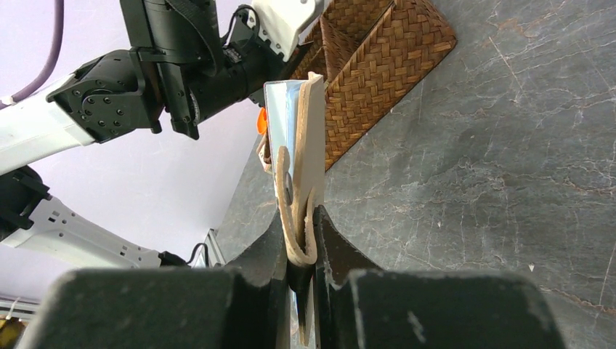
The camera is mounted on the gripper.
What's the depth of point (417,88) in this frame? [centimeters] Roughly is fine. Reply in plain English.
In camera coordinates, point (417,88) has a depth of 33 cm.
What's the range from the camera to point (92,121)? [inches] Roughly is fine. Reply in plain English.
The estimated depth of point (92,121) from the camera is 11 in.
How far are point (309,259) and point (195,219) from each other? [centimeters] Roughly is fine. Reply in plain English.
The actual distance between point (309,259) and point (195,219) is close to 83 cm.
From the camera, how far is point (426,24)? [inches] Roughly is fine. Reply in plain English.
In camera coordinates, point (426,24) has a depth of 11 in.
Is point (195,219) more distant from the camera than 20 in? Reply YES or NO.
YES
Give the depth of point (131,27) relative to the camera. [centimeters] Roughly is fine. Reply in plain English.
Point (131,27) lies at roughly 25 cm from the camera.
